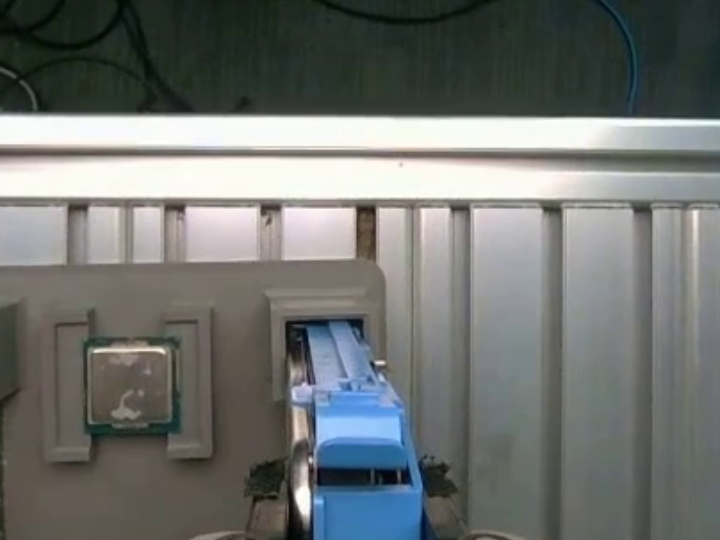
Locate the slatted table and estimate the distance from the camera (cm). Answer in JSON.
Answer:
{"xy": [630, 319], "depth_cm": 31.2}

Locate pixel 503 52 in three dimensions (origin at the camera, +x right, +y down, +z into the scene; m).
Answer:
(0.232, -0.354, 1.142)

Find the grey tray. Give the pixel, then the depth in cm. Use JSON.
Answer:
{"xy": [221, 300], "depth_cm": 28.3}

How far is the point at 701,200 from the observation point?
0.31 m

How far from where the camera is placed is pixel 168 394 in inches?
10.65

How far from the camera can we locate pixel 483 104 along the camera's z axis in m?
1.14

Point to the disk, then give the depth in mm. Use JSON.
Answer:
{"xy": [360, 433], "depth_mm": 138}

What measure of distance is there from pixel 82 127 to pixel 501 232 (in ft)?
0.59

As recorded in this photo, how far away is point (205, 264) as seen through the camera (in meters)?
0.28

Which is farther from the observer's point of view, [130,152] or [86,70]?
[86,70]

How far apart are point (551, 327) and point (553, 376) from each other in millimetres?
21

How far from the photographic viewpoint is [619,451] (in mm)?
315

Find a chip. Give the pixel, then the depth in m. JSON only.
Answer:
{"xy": [132, 384], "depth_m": 0.268}

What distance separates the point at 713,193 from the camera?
1.023 feet

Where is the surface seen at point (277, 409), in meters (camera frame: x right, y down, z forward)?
(-0.034, 0.056, 0.288)

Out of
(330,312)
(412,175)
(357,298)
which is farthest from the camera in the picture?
(412,175)

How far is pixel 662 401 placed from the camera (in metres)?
0.32

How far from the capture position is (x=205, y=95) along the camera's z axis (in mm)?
1082

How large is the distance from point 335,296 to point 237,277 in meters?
0.04

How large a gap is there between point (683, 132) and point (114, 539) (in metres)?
0.29

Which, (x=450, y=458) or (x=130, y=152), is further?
(x=450, y=458)
